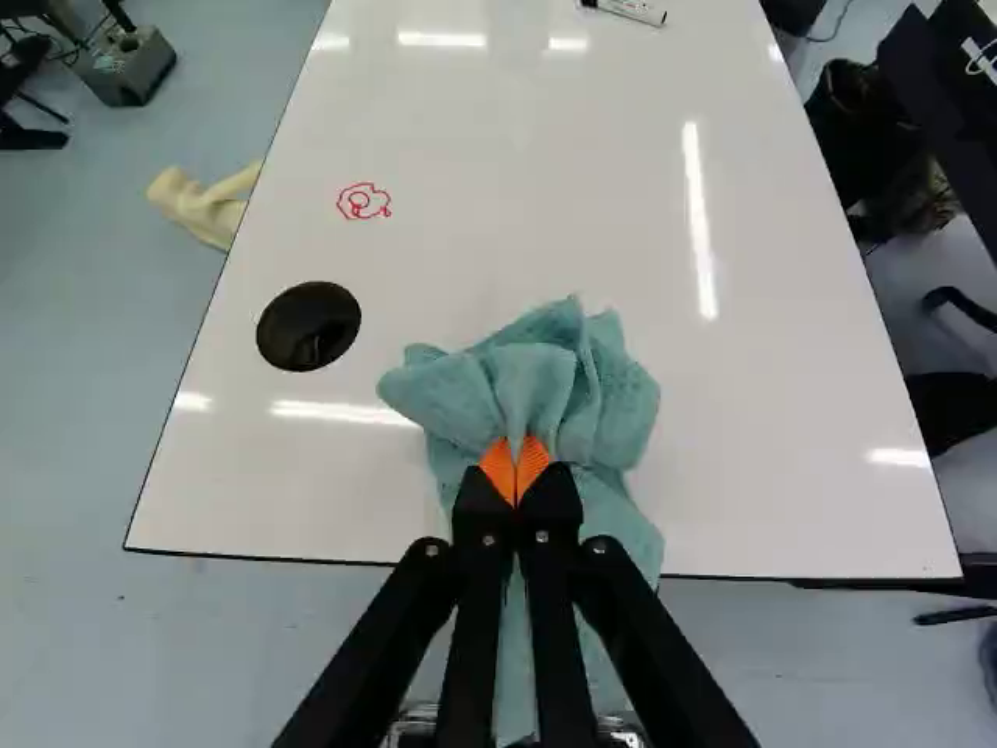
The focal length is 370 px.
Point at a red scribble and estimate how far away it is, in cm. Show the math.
Location: (362, 201)
Edge pixels: (338, 201), (390, 201)
Span in the image = 390 - 338 = 52 px
Actual span ≈ 5.3 cm
Distance = focal length * actual span / span in the image = 370 * 5.3 / 52 = 37.7 cm
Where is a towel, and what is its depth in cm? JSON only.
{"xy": [555, 377], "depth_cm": 18.6}
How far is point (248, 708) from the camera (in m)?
0.837
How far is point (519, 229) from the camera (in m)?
0.359
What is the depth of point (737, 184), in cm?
37.8
